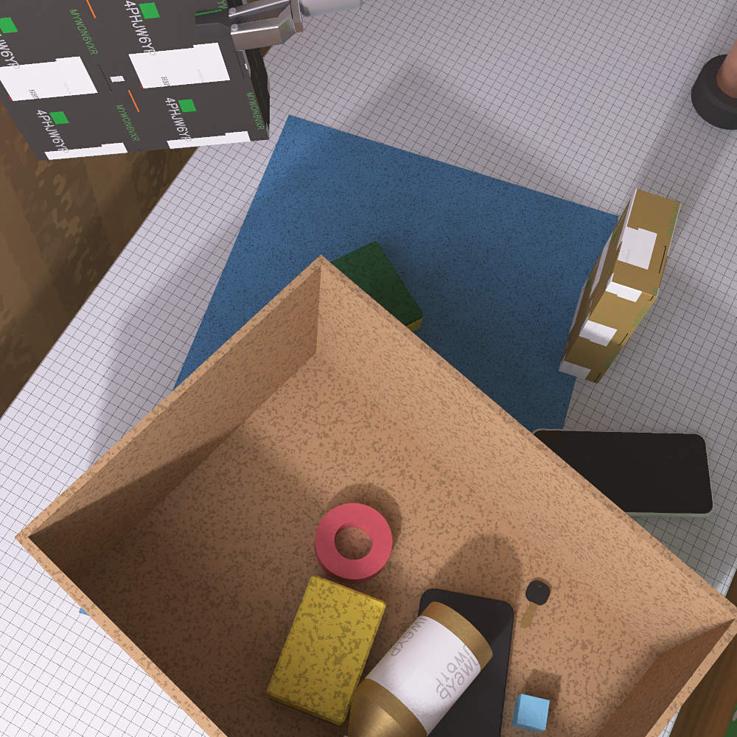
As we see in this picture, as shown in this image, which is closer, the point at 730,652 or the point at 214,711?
the point at 214,711

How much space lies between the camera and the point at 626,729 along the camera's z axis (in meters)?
0.790

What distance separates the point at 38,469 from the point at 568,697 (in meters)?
0.477

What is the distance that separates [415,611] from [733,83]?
0.596 m

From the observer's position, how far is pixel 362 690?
819mm

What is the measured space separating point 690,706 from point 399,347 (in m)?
0.908

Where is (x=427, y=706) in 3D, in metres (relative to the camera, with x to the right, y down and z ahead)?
(0.043, 0.248, 0.810)

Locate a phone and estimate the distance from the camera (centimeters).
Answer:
[640, 469], 96.1 centimeters

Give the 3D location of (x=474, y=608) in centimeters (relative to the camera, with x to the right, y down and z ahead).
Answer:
(8.6, 19.6, 90.2)

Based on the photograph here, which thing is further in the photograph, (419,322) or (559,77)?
(559,77)

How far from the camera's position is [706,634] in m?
0.799

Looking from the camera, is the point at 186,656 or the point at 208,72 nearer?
the point at 208,72

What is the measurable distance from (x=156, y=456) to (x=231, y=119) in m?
0.271

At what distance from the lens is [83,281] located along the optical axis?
1442 mm

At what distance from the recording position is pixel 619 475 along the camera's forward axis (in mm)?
958

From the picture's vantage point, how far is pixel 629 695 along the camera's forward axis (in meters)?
0.886

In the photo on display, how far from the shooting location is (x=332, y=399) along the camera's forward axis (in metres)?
0.973

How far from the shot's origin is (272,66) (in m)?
1.110
